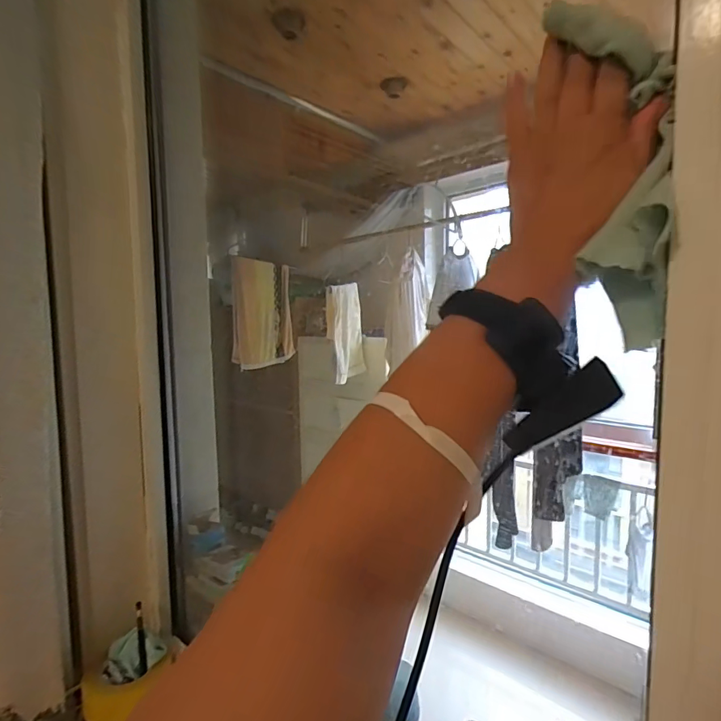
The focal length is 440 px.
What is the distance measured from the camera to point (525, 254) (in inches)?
10.97

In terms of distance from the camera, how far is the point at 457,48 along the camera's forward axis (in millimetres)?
1676

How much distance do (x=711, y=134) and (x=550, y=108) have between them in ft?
0.30

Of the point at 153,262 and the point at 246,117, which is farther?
the point at 246,117

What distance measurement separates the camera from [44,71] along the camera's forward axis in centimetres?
67.8

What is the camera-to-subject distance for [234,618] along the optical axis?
169 millimetres

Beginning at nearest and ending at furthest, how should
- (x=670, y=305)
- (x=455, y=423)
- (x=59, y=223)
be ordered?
(x=455, y=423) → (x=670, y=305) → (x=59, y=223)

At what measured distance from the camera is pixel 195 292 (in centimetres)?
85.3

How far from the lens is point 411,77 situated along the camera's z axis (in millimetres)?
1828

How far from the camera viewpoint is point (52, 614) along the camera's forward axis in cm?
66.1

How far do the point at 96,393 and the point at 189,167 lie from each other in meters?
0.46

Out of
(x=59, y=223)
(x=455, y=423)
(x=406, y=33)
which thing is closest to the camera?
(x=455, y=423)

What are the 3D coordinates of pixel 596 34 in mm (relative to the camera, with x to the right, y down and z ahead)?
(141, -195, 262)

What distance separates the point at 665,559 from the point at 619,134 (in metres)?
0.26

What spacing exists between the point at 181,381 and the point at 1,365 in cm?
26.6

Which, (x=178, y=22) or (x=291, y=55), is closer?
(x=178, y=22)

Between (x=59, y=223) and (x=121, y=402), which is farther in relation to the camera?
(x=121, y=402)

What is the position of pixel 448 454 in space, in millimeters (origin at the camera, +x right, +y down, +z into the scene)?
(43, 46, 213)

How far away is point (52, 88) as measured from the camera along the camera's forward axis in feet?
2.28

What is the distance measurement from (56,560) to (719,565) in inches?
32.23

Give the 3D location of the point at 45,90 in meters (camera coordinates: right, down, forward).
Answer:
(-0.492, -0.421, 0.683)

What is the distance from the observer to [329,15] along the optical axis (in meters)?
1.48

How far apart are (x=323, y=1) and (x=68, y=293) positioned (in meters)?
1.31
